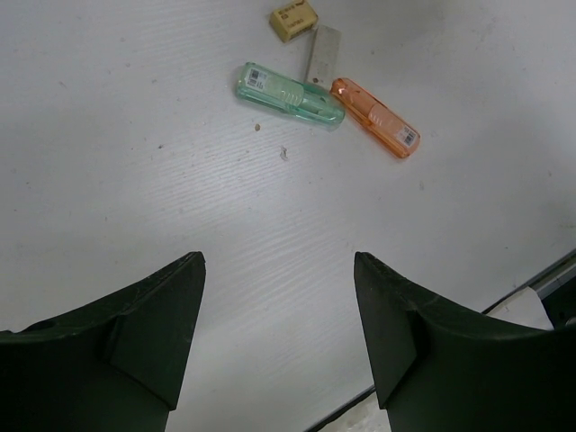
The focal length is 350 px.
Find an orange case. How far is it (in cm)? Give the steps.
Location: (399, 137)
Edges: (336, 80), (414, 151)
Size in the image = √((414 - 336)² + (151 - 80)²) = 105 px
Actual size ≈ 8.4 cm
Distance from the camera = focal length × actual size / size in the image = 350 × 8.4 / 105 = 28.0 cm
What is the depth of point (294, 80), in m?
0.277
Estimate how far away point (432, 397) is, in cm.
6.7
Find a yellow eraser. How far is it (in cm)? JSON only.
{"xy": [294, 18], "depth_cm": 27.3}
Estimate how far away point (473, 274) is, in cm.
29.2
